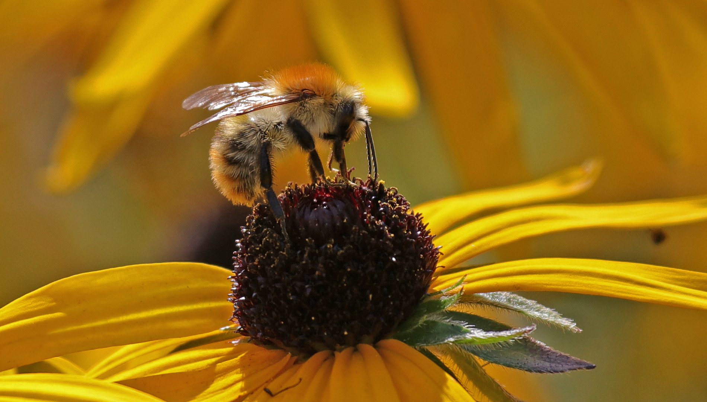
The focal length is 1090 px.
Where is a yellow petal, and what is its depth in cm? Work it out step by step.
Position in the image: (509, 196)
Edges: (423, 217), (600, 172)
Apparent size = √((600 − 423)² + (217 − 172)²) = 183 px
Real size ≈ 1.7 cm
Depth = focal length × real size ÷ apparent size = 1090 × 1.7 ÷ 183 = 10.1 cm
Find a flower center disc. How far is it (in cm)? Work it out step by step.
Position in the image: (331, 267)
Edges: (232, 301), (428, 233)
Apparent size = √((428 − 232)² + (301 − 233)²) = 207 px
Real size ≈ 1.6 cm
Depth = focal length × real size ÷ apparent size = 1090 × 1.6 ÷ 207 = 8.4 cm
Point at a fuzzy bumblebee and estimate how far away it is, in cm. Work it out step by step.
Position in the image: (279, 127)
Edges: (183, 134), (362, 102)
Apparent size = √((362 − 183)² + (134 − 102)²) = 182 px
Real size ≈ 1.6 cm
Depth = focal length × real size ÷ apparent size = 1090 × 1.6 ÷ 182 = 9.6 cm
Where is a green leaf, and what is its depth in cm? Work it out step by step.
Position in the image: (459, 330)
Edges: (395, 334), (534, 328)
Apparent size = √((534 − 395)² + (334 − 328)²) = 139 px
Real size ≈ 1.0 cm
Depth = focal length × real size ÷ apparent size = 1090 × 1.0 ÷ 139 = 7.8 cm
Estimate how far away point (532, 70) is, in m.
0.12
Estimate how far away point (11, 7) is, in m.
0.09
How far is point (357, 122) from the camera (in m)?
0.10
